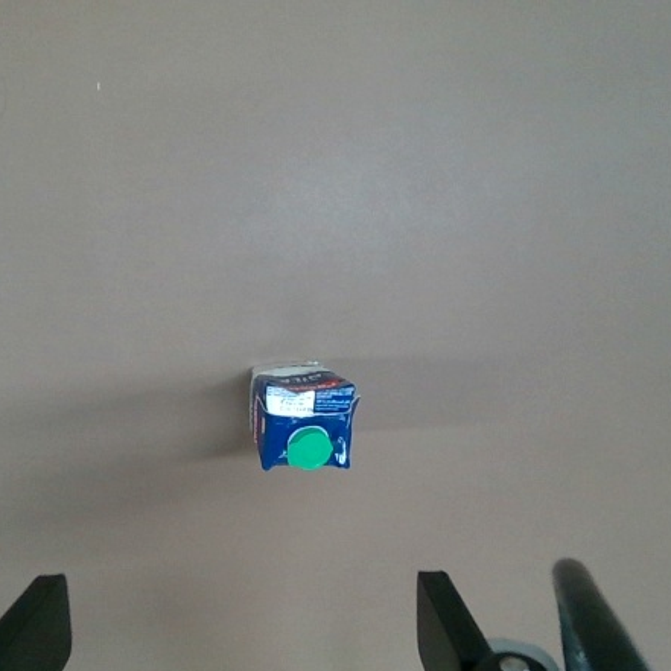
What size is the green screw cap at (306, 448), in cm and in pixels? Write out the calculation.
True span ≈ 3.3 cm
Opposite edges: (288, 448), (332, 448)
Span in the image = 332 − 288 = 44 px
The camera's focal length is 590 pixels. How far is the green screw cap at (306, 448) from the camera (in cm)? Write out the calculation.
Depth = focal length × true span / span in the image = 590 × 3.3 / 44 = 44.2 cm
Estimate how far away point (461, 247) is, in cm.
62.3
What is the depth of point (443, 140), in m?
0.607
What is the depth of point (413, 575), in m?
0.677
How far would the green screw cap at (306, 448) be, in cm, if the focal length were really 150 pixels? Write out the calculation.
Depth = focal length × true span / span in the image = 150 × 3.3 / 44 = 11.2 cm
